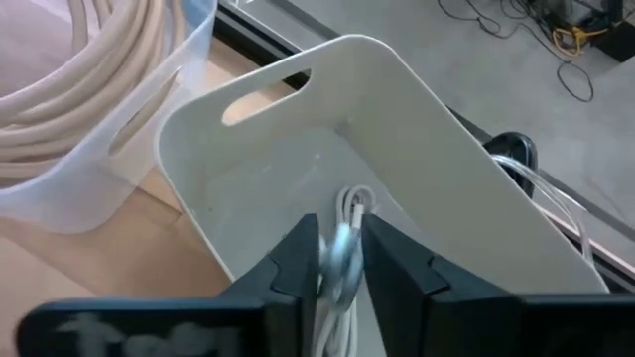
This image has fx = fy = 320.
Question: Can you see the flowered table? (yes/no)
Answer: no

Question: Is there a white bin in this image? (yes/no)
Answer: yes

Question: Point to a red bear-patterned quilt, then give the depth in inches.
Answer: I can't spot any red bear-patterned quilt.

